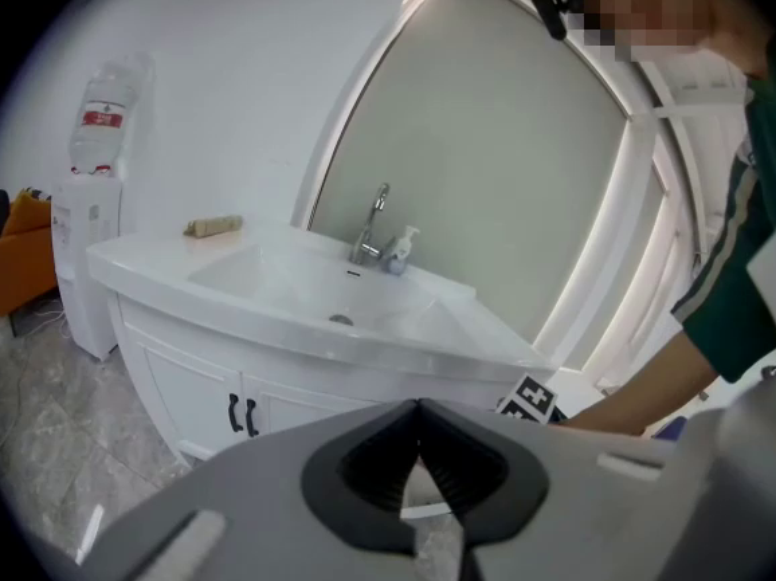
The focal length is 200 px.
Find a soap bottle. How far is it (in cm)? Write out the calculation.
Position in the image: (398, 254)
Edge pixels: (391, 273), (409, 225)
Size in pixels = sqrt((409 - 391)^2 + (273 - 225)^2) = 51 px
True size ≈ 17.2 cm
Depth = focal length * true size / size in pixels = 200 * 17.2 / 51 = 67.5 cm
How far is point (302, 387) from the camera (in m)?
0.310
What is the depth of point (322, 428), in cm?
7.3
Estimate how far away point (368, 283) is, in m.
0.641
